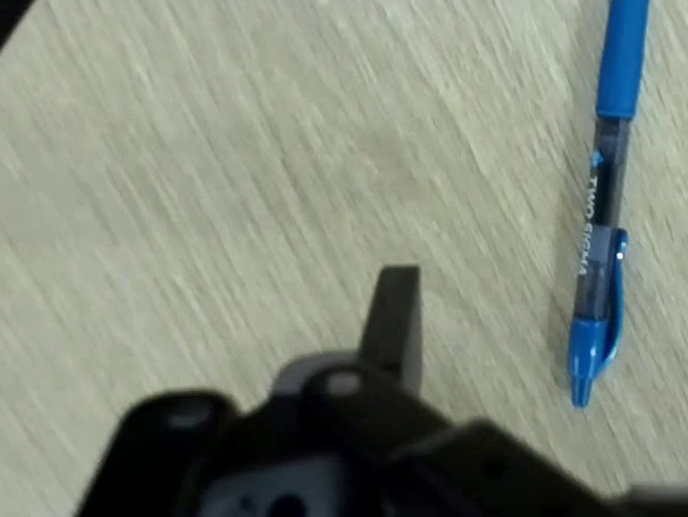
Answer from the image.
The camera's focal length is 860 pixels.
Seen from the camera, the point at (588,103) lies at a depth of 231 millimeters.
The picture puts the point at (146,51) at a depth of 244 millimeters.
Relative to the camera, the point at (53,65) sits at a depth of 249 millimeters.
